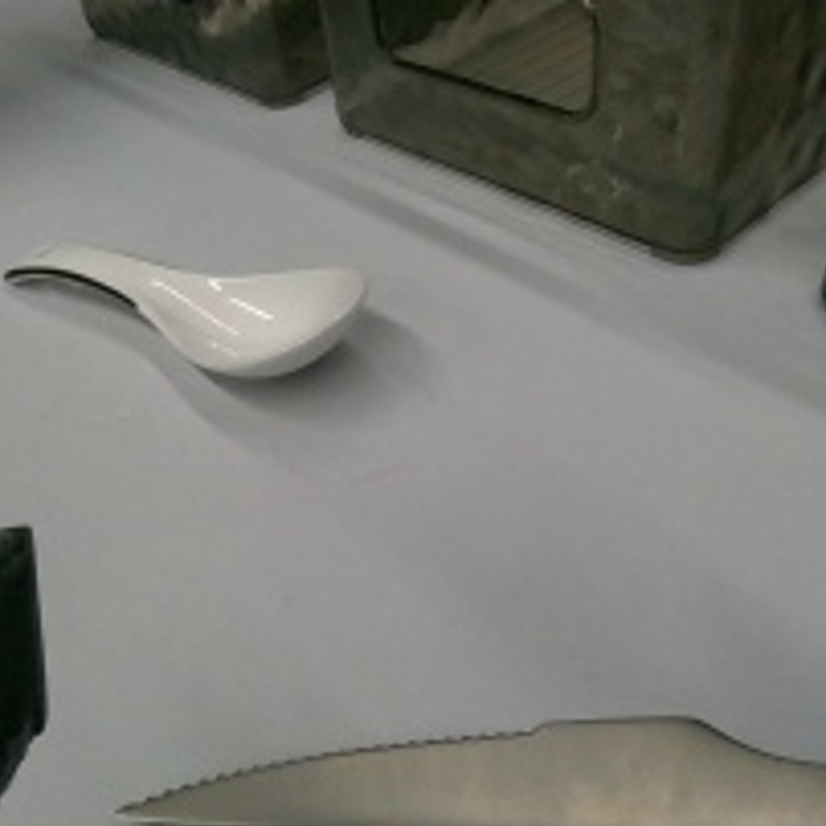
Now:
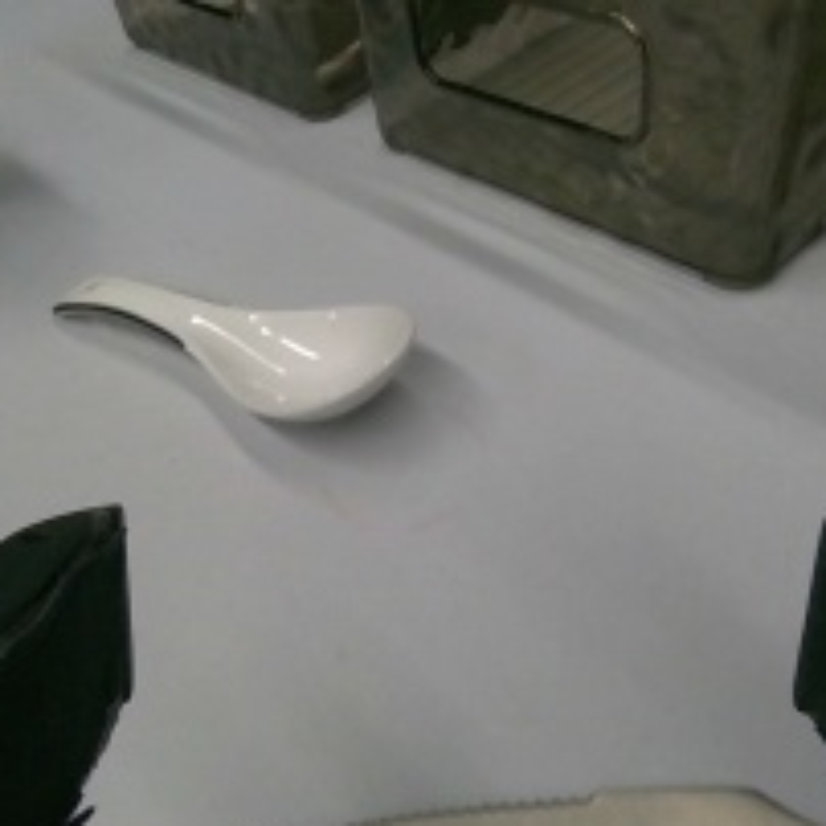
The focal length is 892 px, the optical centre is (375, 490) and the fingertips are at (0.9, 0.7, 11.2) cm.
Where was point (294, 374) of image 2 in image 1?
[246, 333]
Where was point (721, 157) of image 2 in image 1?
[669, 132]
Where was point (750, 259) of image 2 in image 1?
[696, 234]
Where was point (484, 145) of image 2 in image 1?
[441, 128]
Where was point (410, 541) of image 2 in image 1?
[358, 492]
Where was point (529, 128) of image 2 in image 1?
[484, 108]
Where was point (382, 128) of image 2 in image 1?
[340, 114]
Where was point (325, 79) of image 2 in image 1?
[285, 67]
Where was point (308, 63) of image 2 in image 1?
[270, 52]
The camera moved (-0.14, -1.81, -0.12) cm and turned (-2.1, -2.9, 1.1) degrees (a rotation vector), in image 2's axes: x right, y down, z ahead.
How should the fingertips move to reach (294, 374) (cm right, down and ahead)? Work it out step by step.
In image 1: (246, 333)
Lens distortion: small
With the camera's turn undone = (246, 333) rotated by (2.1, 2.9, -1.1) degrees = (288, 302)
Disparity in y = 302 - 374 = -72 px
Pixels from centre = 302 - 490 = -188 px
Depth = (focal length * move down - pixels from centre * move ahead) / disparity = (892 * (-1.81) - (-188) * (-0.12)) / (-72) = (-1614.52 - 22.56) / (-72) = -1637.08 / (-72) = 22.7 cm
Right of the camera = (x - centre x) * depth / focal length = (294 - 375) * 22.7 / 892 = -2.1 cm
Down from the camera = (y - centre y) * depth / focal length = (374 - 490) * 22.7 / 892 = -3.0 cm
Offset = (right, down, depth) - fingertips = (-2.1, -3.0, 22.7) - (0.9, 0.7, 11.2) = (-3.0, -3.7, 11.5) cm
Between the fingers? no
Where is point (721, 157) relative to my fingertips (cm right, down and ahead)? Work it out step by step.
In image 1: (669, 132)
Lens distortion: small
With the camera's turn undone = (669, 132) rotated by (2.1, 2.9, -1.1) degrees = (718, 80)
Disparity in y = 80 - 157 = -77 px
Pixels from centre = 80 - 490 = -410 px
Depth = (focal length * move down - pixels from centre * move ahead) / disparity = (892 * (-1.81) - (-410) * (-0.12)) / (-77) = (-1614.52 - 49.2) / (-77) = -1663.72 / (-77) = 21.6 cm
Right of the camera = (x - centre x) * depth / focal length = (721 - 375) * 21.6 / 892 = 8.4 cm
Down from the camera = (y - centre y) * depth / focal length = (157 - 490) * 21.6 / 892 = -8.1 cm
Offset = (right, down, depth) - fingertips = (8.4, -8.1, 21.6) - (0.9, 0.7, 11.2) = (7.5, -8.8, 10.4) cm
Between the fingers? no
